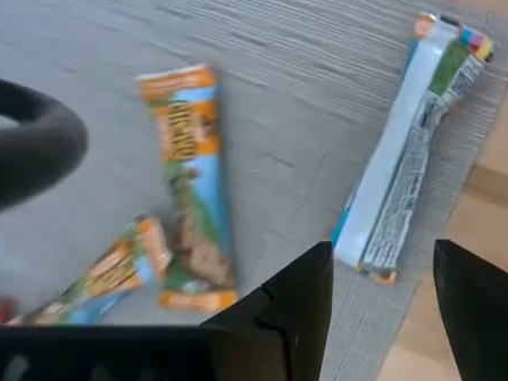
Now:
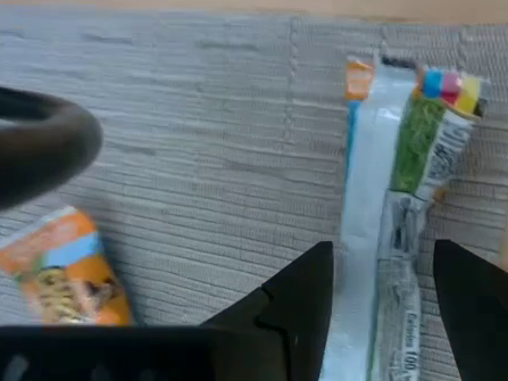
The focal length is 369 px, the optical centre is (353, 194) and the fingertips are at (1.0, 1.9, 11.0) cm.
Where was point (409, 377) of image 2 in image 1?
[406, 215]
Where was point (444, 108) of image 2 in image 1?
[469, 52]
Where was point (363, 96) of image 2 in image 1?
[423, 35]
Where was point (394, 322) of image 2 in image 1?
[406, 175]
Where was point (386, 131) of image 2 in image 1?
[433, 57]
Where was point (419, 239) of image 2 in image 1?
[435, 127]
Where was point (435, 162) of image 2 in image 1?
[457, 80]
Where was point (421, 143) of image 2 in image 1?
[452, 68]
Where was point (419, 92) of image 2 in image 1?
[457, 40]
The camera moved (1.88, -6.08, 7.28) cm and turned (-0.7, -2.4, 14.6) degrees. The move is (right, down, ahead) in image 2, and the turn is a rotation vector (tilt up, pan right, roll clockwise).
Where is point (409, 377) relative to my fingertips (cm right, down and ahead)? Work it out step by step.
In image 1: (406, 215)
Lens distortion: small
Without the rotation = (406, 215) rotated by (0.7, 2.4, -14.6) degrees = (425, 195)
Parallax in y = 195 - 377 = -182 px
Pixels from centre = 195 - 194 = 1 px
Depth = (focal length * move down - pixels from centre * move ahead) / parallax = (369 * (-6.08) - 1 * 7.28) / (-182) = (-2243.52 - 7.28) / (-182) = -2250.8 / (-182) = 12.4 cm
Right of the camera = (x - centre x) * depth / focal length = (409 - 353) * 12.4 / 369 = 1.9 cm
Down from the camera = (y - centre y) * depth / focal length = (377 - 194) * 12.4 / 369 = 6.1 cm
Offset = (right, down, depth) - fingertips = (1.9, 6.1, 12.4) - (1.0, 1.9, 11.0) = (0.9, 4.2, 1.4) cm
Would closing now pinch that exact spot? no
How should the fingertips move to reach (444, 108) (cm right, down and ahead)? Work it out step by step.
In image 1: (469, 52)
Lens distortion: small
Without the rotation = (469, 52) rotated by (0.7, 2.4, -14.6) degrees = (446, 18)
Parallax in y = 18 - 108 = -90 px
Pixels from centre = 18 - 194 = -176 px
Depth = (focal length * move down - pixels from centre * move ahead) / parallax = (369 * (-6.08) - (-176) * 7.28) / (-90) = (-2243.52 - (-1281.28)) / (-90) = -962.24 / (-90) = 10.7 cm
Right of the camera = (x - centre x) * depth / focal length = (444 - 353) * 10.7 / 369 = 2.6 cm
Down from the camera = (y - centre y) * depth / focal length = (108 - 194) * 10.7 / 369 = -2.5 cm
Offset = (right, down, depth) - fingertips = (2.6, -2.5, 10.7) - (1.0, 1.9, 11.0) = (1.6, -4.4, -0.3) cm
Would closing now pinch that exact spot? no
